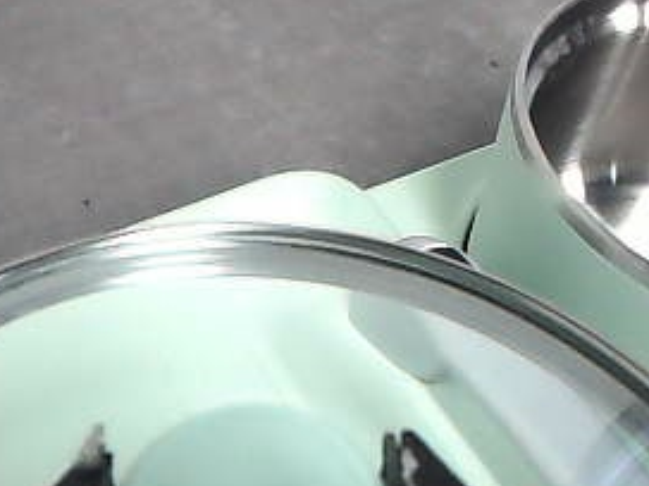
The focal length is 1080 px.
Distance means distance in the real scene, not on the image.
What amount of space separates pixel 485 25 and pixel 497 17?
10 mm

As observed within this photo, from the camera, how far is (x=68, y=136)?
49.3 cm

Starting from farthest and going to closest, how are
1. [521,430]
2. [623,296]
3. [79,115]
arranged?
[79,115] → [623,296] → [521,430]

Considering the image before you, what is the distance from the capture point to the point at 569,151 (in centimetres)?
39.3

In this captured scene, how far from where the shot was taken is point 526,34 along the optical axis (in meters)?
0.577

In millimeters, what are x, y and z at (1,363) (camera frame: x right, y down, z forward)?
(-53, 20, 177)

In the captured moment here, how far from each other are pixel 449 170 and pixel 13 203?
188 mm

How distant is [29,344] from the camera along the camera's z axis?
180mm

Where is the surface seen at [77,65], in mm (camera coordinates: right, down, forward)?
(-122, -88, 525)

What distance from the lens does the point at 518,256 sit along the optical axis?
0.339m

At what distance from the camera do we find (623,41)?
1.242 ft

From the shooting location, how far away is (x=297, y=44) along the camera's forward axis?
55.0cm

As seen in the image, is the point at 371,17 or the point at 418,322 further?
the point at 371,17

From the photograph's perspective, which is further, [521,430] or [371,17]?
[371,17]

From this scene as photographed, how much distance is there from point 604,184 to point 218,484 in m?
0.321

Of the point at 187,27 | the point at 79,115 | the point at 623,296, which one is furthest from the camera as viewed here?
the point at 187,27

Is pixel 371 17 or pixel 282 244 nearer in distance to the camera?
pixel 282 244

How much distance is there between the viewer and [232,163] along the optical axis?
0.492 m

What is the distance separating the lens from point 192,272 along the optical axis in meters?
0.190

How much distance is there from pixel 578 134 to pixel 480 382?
0.228 meters

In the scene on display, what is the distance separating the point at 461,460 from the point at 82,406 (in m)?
0.063

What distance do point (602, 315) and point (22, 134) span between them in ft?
0.950

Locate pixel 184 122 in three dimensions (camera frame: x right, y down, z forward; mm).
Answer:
(-66, -57, 506)
